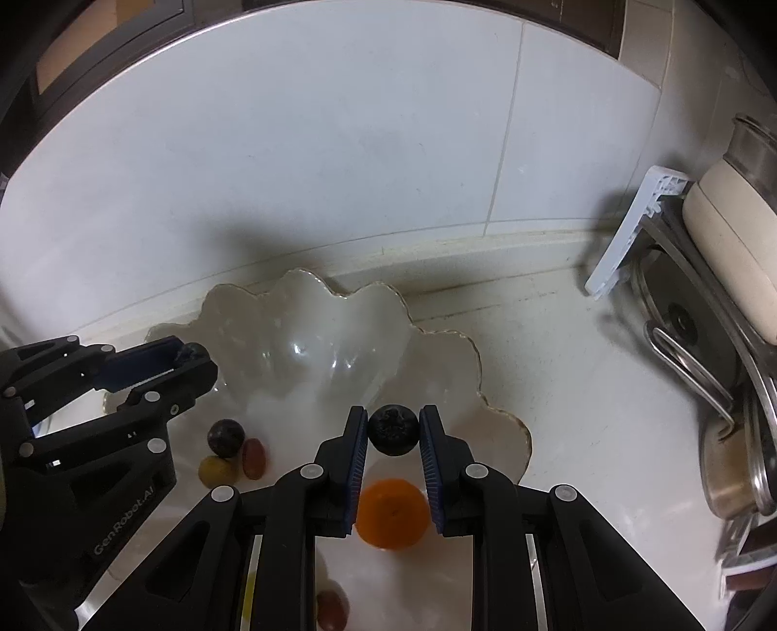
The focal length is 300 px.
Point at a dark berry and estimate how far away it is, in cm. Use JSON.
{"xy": [392, 428], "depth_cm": 10.8}
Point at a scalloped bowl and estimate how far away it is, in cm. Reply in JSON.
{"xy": [300, 353], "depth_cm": 21.1}
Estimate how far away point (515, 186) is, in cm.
21.7
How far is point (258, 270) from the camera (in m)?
0.224
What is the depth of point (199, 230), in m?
0.176
